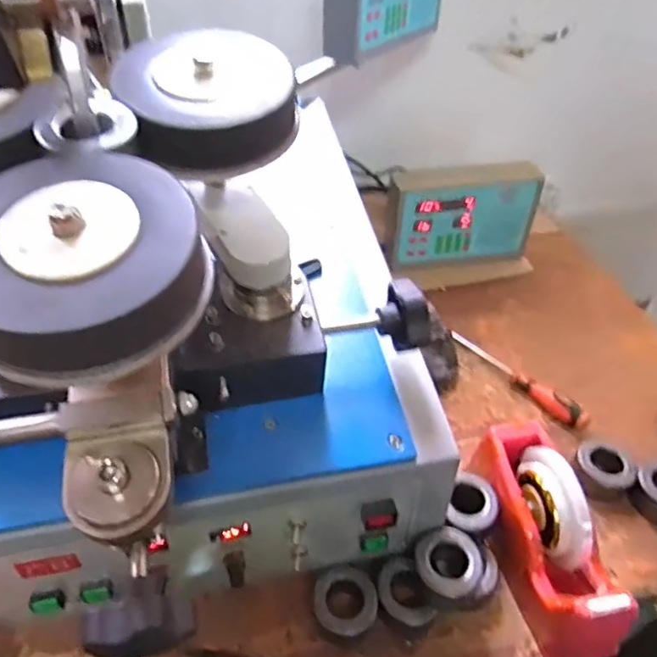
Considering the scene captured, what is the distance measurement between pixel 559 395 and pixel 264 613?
1.414 feet

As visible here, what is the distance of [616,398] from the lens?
725mm

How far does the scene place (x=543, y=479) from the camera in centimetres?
55.3

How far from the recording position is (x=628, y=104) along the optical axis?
1369 mm

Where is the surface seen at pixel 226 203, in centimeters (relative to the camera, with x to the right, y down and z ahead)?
(-8.4, -10.4, 45.7)

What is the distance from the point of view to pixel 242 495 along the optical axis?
1.503 feet

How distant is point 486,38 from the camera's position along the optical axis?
0.959 metres

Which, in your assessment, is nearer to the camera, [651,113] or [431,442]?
[431,442]

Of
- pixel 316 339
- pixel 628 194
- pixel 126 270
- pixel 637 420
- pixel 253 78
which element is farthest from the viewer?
pixel 628 194

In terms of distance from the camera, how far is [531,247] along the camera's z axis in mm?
934

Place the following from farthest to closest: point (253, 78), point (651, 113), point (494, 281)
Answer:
point (651, 113)
point (494, 281)
point (253, 78)

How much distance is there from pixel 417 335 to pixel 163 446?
0.227 m

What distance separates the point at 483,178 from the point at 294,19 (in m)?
0.392

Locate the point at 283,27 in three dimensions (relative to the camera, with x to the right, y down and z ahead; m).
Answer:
(-0.072, -0.483, 0.875)

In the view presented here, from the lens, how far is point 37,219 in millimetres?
285

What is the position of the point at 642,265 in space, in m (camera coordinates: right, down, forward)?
(0.869, -0.177, 1.601)

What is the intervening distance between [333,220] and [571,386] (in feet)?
1.280

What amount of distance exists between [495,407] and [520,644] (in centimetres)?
27.3

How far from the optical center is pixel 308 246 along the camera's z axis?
58.7 centimetres

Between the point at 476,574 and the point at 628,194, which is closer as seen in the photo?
the point at 476,574

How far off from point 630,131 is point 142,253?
1481 millimetres

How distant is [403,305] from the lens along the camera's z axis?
47.2 centimetres
